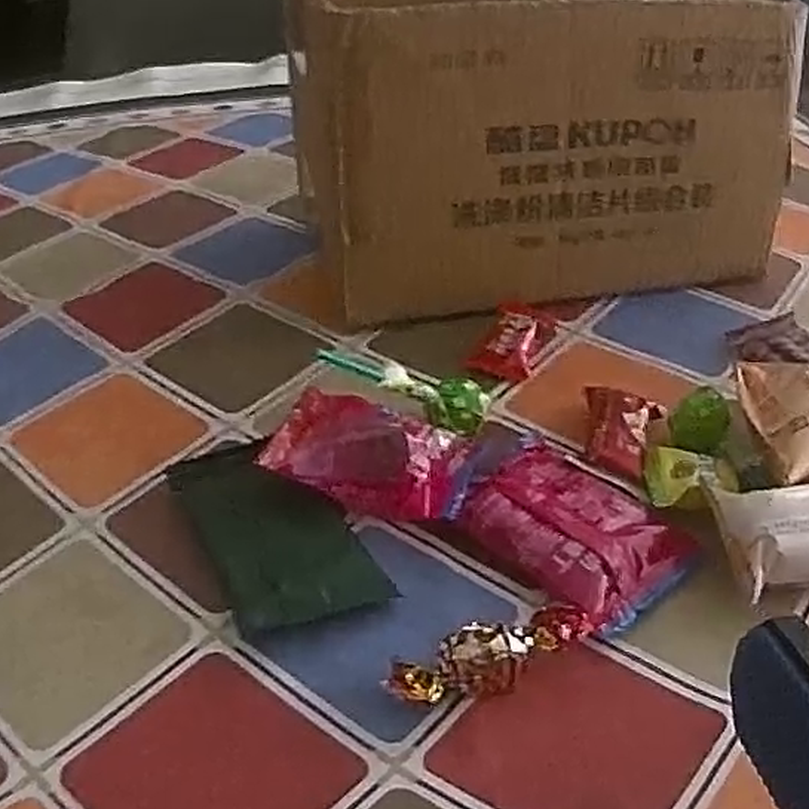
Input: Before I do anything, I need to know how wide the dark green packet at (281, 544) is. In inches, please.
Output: It's about 1.9 in across.
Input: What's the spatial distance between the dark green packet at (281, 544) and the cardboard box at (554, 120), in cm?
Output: Roughly 21.3 cm in a straight line.
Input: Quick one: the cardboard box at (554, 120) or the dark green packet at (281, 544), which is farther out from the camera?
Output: Probably the cardboard box.
